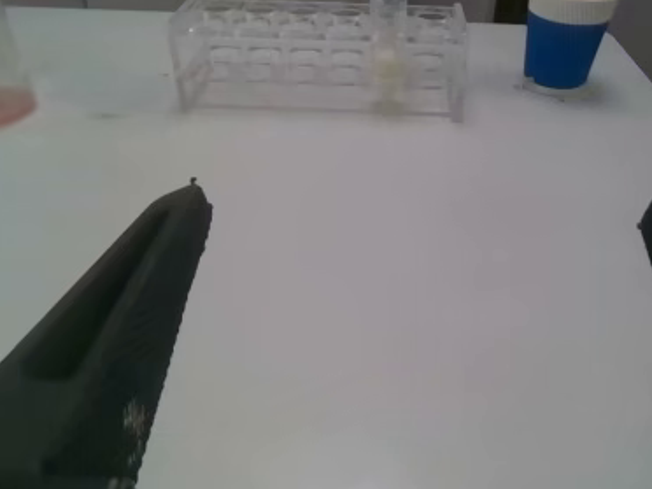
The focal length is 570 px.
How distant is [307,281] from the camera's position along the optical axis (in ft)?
1.105

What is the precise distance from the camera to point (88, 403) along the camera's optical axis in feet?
0.247

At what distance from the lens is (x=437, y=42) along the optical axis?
460 millimetres

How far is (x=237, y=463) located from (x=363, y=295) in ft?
0.377

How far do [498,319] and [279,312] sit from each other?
0.121 meters

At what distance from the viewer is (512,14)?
6.870 ft

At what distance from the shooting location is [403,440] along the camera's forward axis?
0.259m

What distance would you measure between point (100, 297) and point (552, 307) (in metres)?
0.277

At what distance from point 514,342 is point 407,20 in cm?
29.3

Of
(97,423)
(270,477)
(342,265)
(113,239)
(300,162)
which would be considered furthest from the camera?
(300,162)

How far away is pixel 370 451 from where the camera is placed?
10.07 inches

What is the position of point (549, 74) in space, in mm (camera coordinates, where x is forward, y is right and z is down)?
(497, 204, -154)

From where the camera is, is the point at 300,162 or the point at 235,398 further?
the point at 300,162

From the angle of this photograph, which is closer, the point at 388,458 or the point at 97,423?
the point at 97,423

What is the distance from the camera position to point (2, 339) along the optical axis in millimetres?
311

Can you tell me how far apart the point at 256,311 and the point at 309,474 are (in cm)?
10.0

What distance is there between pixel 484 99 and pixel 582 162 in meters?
0.119

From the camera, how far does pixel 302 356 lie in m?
0.296

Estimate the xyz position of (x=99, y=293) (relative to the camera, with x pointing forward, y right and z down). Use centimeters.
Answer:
(9.2, -3.5, 0.8)

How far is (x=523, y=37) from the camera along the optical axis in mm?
607

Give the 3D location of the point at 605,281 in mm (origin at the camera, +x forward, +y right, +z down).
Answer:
(326, 168, 22)

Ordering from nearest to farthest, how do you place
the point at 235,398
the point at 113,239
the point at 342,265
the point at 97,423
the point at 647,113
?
the point at 97,423 < the point at 235,398 < the point at 342,265 < the point at 113,239 < the point at 647,113

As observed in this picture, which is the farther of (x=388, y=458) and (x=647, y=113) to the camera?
(x=647, y=113)
